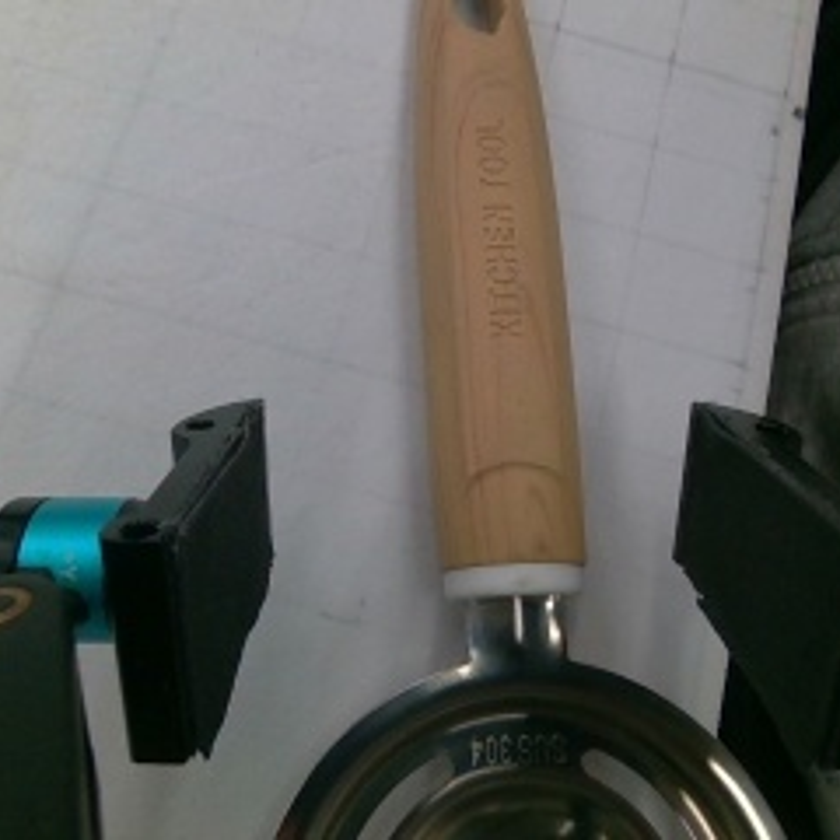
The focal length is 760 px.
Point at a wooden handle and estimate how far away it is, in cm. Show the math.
Position in the image: (502, 411)
Endpoints: (421, 286), (561, 278)
Apparent size = sqrt((561 - 421)^2 + (286 - 278)^2) = 140 px
Actual size: about 2.2 cm
Distance = focal length * actual size / apparent size = 760 * 2.2 / 140 = 11.9 cm
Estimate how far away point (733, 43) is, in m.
0.153
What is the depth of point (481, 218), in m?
0.120
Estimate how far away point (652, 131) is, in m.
0.146
